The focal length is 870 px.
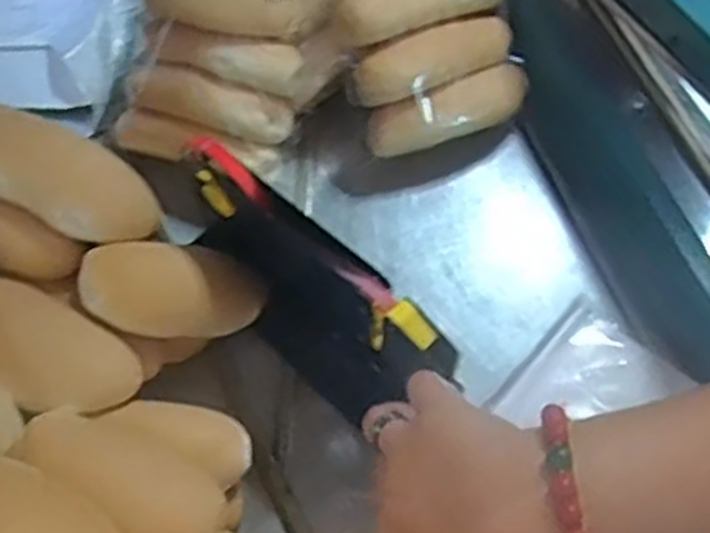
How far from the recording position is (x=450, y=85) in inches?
24.21

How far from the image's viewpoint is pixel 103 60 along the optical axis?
2.248 feet

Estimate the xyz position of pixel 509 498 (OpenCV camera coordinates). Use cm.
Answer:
(5.7, 8.5, 32.2)

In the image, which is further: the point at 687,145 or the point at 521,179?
the point at 521,179

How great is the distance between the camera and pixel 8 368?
0.49 metres

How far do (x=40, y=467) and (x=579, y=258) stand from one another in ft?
1.27

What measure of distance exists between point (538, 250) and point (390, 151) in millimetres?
127

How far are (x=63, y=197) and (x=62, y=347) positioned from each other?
0.09m

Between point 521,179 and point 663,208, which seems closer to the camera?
point 663,208

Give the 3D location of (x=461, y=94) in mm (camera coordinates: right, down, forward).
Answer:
(75, -122, 619)

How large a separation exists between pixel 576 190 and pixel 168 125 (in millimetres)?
297

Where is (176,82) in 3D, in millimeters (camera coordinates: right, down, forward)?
(-124, -128, 604)

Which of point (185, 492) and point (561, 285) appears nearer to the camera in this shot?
point (185, 492)

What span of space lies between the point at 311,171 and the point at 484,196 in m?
0.13

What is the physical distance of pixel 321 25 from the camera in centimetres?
61.7

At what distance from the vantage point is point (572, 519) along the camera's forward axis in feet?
1.01

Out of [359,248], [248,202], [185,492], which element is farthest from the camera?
[359,248]

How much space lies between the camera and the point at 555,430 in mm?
328

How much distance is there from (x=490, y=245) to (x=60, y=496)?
1.105 feet

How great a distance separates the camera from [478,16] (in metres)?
0.62

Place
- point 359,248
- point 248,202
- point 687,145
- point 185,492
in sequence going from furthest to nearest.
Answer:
1. point 359,248
2. point 687,145
3. point 248,202
4. point 185,492

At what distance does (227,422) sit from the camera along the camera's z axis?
0.51 m

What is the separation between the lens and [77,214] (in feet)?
1.69
